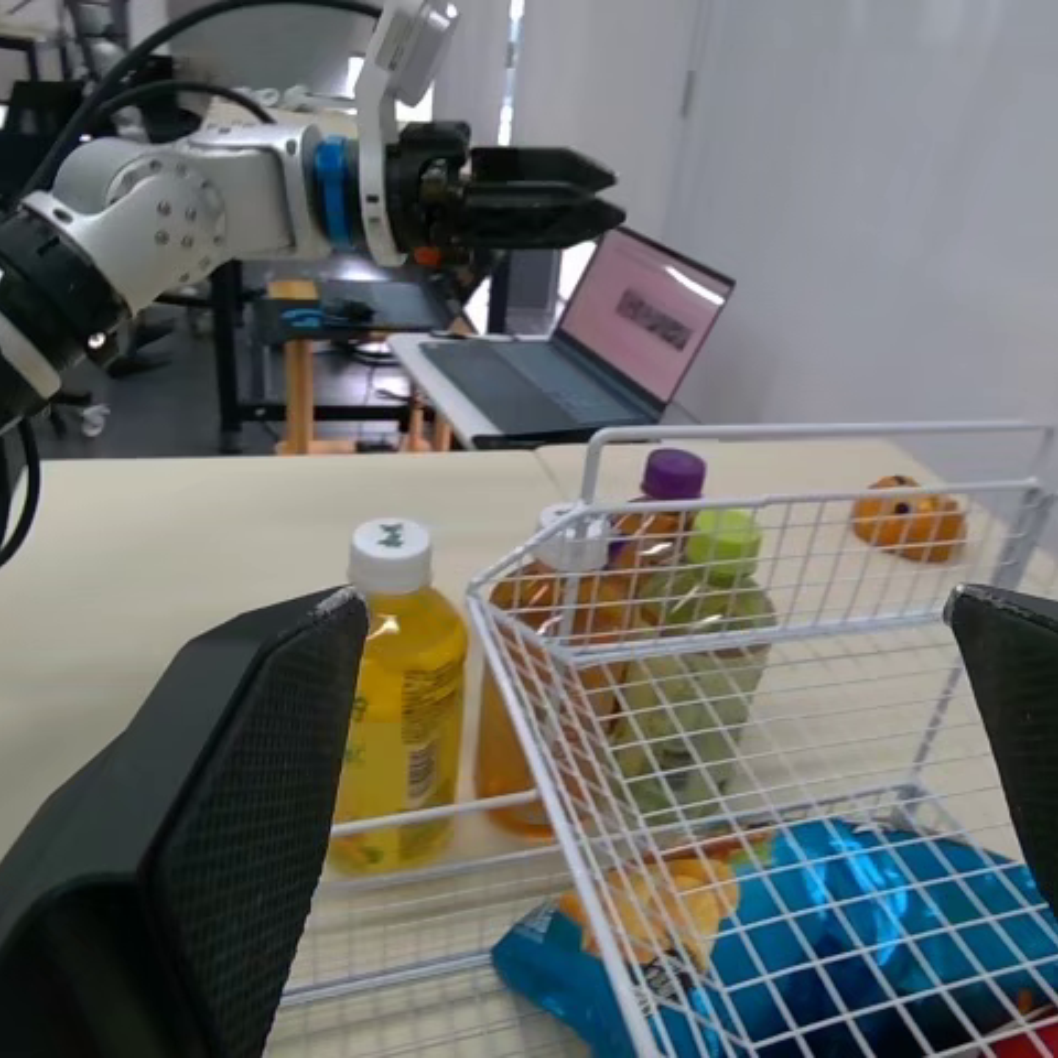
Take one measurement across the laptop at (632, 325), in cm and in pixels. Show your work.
Actual size ≈ 34.4 cm
Opposite edges: (488, 415), (719, 273)
Size in pixels = √((719 - 488)² + (415 - 273)²) = 271 px
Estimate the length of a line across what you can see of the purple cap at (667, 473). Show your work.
Actual size ≈ 2.8 cm
Opposite edges: (644, 470), (705, 480)
Size in pixels = √((705 - 644)² + (480 - 470)²) = 62 px
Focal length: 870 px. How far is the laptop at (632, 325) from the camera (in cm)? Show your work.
Depth = focal length × actual size / size in pixels = 870 × 34.4 / 271 = 110.4 cm
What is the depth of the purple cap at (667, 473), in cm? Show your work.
Depth = focal length × actual size / size in pixels = 870 × 2.8 / 62 = 39.3 cm
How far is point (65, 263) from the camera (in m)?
0.33
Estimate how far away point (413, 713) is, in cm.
32.4
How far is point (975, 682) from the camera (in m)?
0.10
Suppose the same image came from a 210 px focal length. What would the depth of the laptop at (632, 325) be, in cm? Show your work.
Depth = focal length × actual size / size in pixels = 210 × 34.4 / 271 = 26.7 cm
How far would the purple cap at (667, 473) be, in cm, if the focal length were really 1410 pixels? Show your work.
Depth = focal length × actual size / size in pixels = 1410 × 2.8 / 62 = 63.7 cm
